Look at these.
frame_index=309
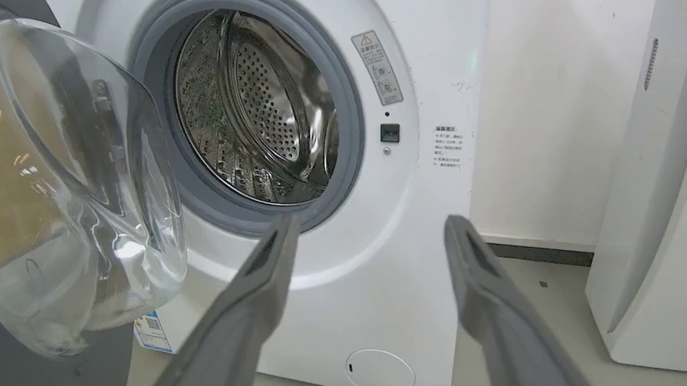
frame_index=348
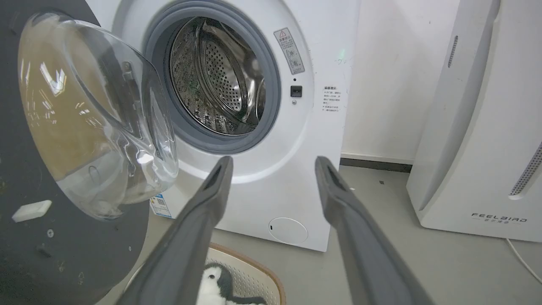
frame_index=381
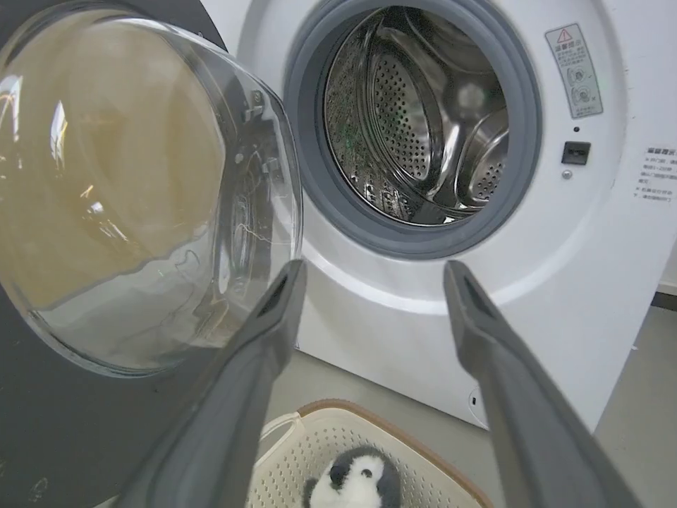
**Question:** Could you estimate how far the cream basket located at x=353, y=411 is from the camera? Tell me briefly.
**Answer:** 47.4 centimetres from the camera.

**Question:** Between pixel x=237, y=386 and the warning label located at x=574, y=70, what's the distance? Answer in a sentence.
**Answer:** The distance is about 36.2 centimetres.

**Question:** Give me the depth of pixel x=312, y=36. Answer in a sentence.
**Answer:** I'd estimate 41.3 centimetres.

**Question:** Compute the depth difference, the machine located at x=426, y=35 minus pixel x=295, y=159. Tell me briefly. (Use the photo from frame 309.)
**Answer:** Looks like -55.3 centimetres.

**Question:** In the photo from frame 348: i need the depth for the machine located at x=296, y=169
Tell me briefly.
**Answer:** Around 47.4 centimetres.

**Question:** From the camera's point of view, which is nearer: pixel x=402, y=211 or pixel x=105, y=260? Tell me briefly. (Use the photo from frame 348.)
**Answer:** Closer: pixel x=105, y=260

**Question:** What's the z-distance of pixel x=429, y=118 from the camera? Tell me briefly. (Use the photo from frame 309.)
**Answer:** Around 39.4 centimetres.

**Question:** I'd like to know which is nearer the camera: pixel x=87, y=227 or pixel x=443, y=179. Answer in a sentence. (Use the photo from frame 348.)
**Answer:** That would be pixel x=87, y=227.

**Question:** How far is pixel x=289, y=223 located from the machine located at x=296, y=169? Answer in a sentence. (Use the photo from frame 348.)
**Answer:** That's roughly 18.3 centimetres.

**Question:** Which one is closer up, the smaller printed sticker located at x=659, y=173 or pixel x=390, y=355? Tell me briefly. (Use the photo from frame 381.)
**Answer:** The smaller printed sticker located at x=659, y=173, it seems.

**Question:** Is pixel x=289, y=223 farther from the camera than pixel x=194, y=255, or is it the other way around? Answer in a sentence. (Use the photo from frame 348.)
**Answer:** Pixel x=289, y=223 is further away.

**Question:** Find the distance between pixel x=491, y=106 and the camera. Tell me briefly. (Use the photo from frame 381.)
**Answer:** Around 65.3 centimetres.

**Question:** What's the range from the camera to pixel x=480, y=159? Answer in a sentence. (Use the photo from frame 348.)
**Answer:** It's roughly 49.8 centimetres from the lens.

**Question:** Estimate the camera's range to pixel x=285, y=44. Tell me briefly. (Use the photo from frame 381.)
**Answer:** Depth: 44.1 centimetres.

